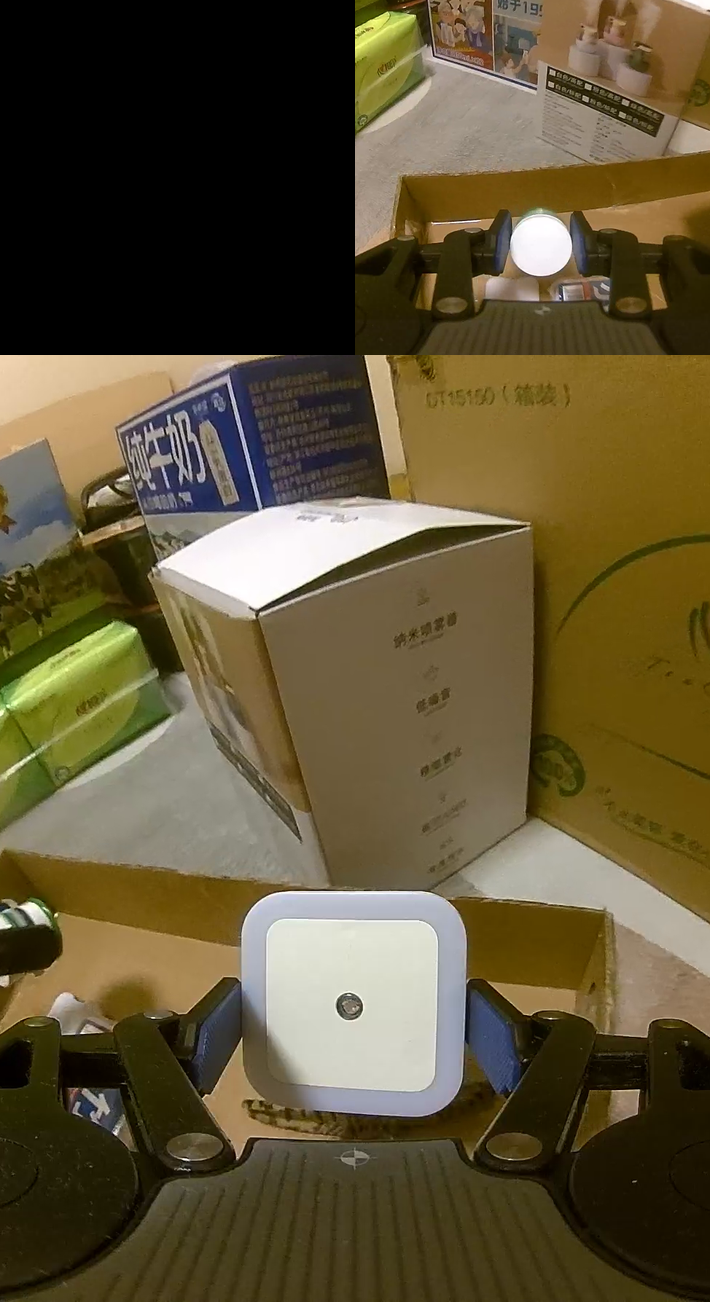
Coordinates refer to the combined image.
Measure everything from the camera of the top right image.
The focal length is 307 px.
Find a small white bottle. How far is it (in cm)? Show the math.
Pixel: (541, 246)
Endpoints: (517, 222), (563, 268)
Size in the image = sqrt((563 - 517)^2 + (268 - 222)^2) = 65 px
Real size: about 3.0 cm
Distance from the camera = focal length * real size / size in the image = 307 * 3.0 / 65 = 14.2 cm
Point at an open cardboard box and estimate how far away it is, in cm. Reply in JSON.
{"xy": [550, 183], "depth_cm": 22.5}
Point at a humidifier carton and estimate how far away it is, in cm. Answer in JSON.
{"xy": [624, 55], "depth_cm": 21.6}
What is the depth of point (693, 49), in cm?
18.4
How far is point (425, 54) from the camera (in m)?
0.441
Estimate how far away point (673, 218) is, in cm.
26.0
